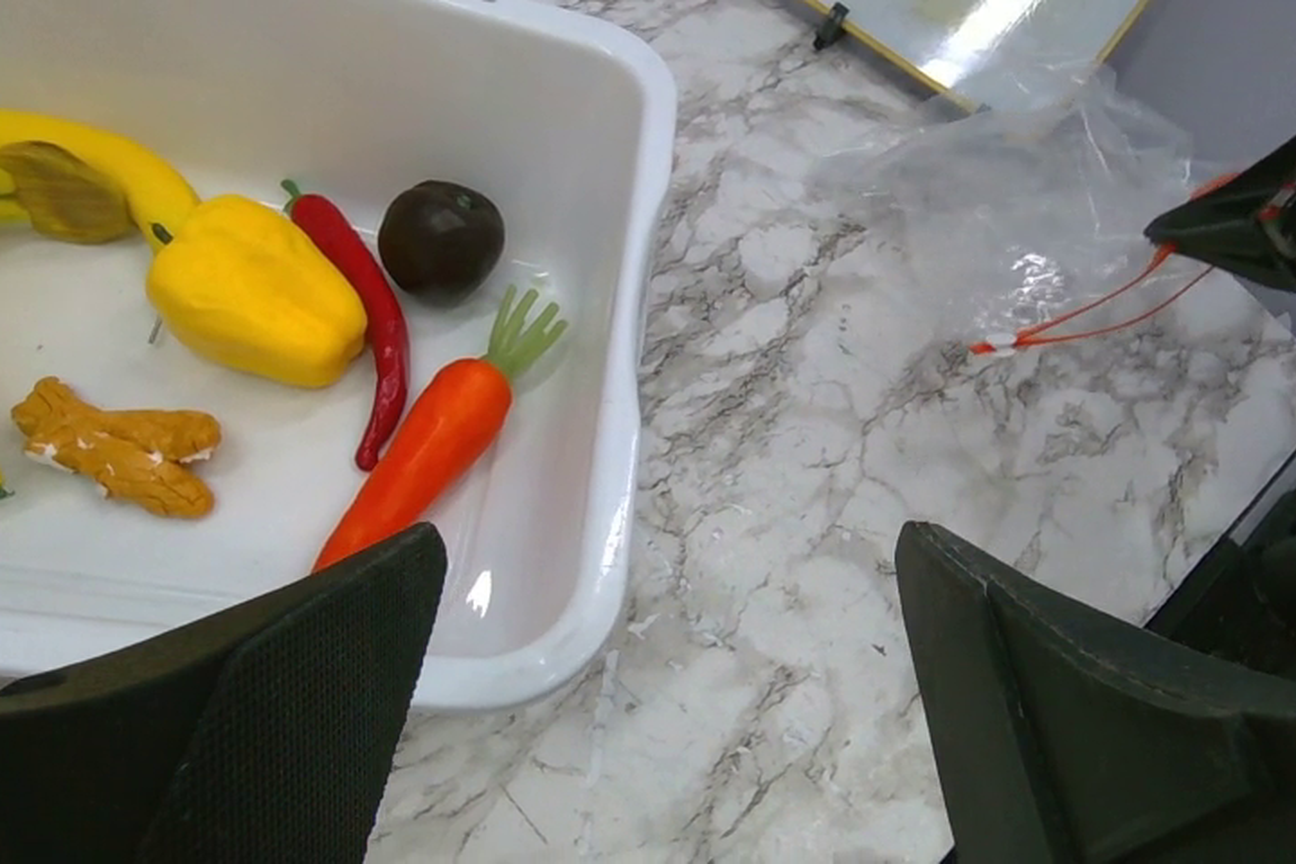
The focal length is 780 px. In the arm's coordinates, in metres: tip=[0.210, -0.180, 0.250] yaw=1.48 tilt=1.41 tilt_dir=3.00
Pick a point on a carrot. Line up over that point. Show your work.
Carrot: at (459, 413)
Spot straight below the gripper: (596, 663)
Offset right in the image ≈ -0.059 m
Offset up in the image ≈ 0.140 m
Image right, in the arm's axes = (cos(yaw), sin(yaw)) = (cos(1.48), sin(1.48)) = (0.091, 0.996)
Image up, in the arm's axes = (-sin(yaw), cos(yaw)) = (-0.996, 0.091)
Move = offset right × image right + offset up × image up = -0.059 × (0.091, 0.996) + 0.140 × (-0.996, 0.091) = (-0.145, -0.046) m
Goal = tip + move = (0.210, -0.180) + (-0.145, -0.046) = (0.065, -0.226) m
Distance to move = √((-0.145)² + (-0.046)²) = 0.152 m
Already lined up (within 0.02 m)? 0.152 ≥ 0.02, so no
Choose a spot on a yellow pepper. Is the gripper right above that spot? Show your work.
Yellow pepper: at (252, 297)
Spot straight below the gripper: (596, 663)
Offset right in the image ≈ -0.153 m
Offset up in the image ≈ 0.173 m
Image right, in the arm's axes = (cos(yaw), sin(yaw)) = (cos(1.48), sin(1.48)) = (0.091, 0.996)
Image up, in the arm's axes = (-sin(yaw), cos(yaw)) = (-0.996, 0.091)
Move = offset right × image right + offset up × image up = -0.153 × (0.091, 0.996) + 0.173 × (-0.996, 0.091) = (-0.186, -0.137) m
Goal = tip + move = (0.210, -0.180) + (-0.186, -0.137) = (0.024, -0.317) m
Distance to move = √((-0.186)² + (-0.137)²) = 0.231 m
Lined up (within 0.02 m)? 0.231 ≥ 0.02, so no
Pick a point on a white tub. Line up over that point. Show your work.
White tub: at (359, 98)
Spot straight below the gripper: (596, 663)
Offset right in the image ≈ -0.130 m
Offset up in the image ≈ 0.286 m
Image right, in the arm's axes = (cos(yaw), sin(yaw)) = (cos(1.48), sin(1.48)) = (0.091, 0.996)
Image up, in the arm's axes = (-sin(yaw), cos(yaw)) = (-0.996, 0.091)
Move = offset right × image right + offset up × image up = -0.130 × (0.091, 0.996) + 0.286 × (-0.996, 0.091) = (-0.297, -0.103) m
Goal = tip + move = (0.210, -0.180) + (-0.297, -0.103) = (-0.087, -0.283) m
Distance to move = √((-0.297)² + (-0.103)²) = 0.314 m
Already lined up (within 0.02 m)? 0.314 ≥ 0.02, so no
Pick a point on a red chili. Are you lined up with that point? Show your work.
Red chili: at (321, 220)
Spot straight below the gripper: (596, 663)
Offset right in the image ≈ -0.145 m
Offset up in the image ≈ 0.251 m
Image right, in the arm's axes = (cos(yaw), sin(yaw)) = (cos(1.48), sin(1.48)) = (0.091, 0.996)
Image up, in the arm's axes = (-sin(yaw), cos(yaw)) = (-0.996, 0.091)
Move = offset right × image right + offset up × image up = -0.145 × (0.091, 0.996) + 0.251 × (-0.996, 0.091) = (-0.263, -0.122) m
Goal = tip + move = (0.210, -0.180) + (-0.263, -0.122) = (-0.053, -0.302) m
Distance to move = √((-0.263)² + (-0.122)²) = 0.290 m
Lined up (within 0.02 m)? 0.290 ≥ 0.02, so no
